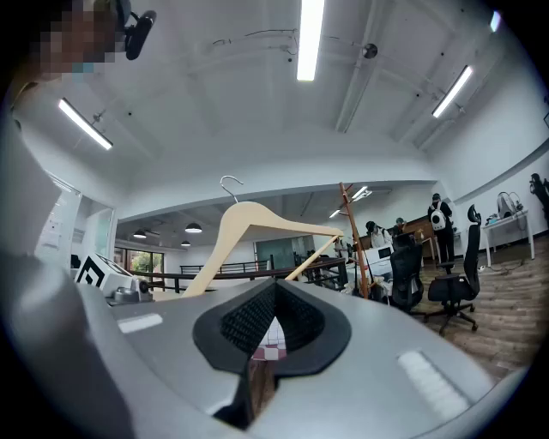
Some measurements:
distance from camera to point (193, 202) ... 194 centimetres
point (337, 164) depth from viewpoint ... 201 centimetres
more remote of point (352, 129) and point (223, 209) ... point (223, 209)
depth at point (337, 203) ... 571 centimetres
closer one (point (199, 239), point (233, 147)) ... point (233, 147)
